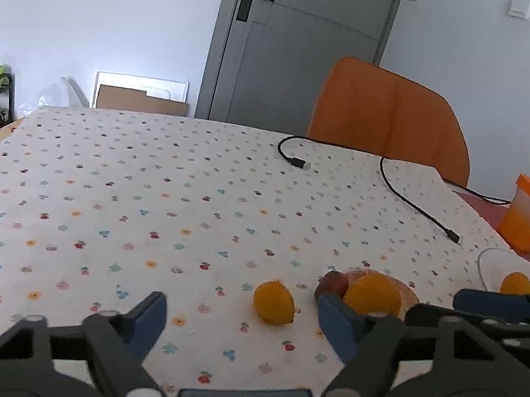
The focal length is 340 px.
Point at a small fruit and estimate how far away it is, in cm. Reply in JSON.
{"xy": [273, 302], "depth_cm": 20.5}
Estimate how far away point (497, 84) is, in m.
0.911
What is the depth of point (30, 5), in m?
1.192
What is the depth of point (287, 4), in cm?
143.4
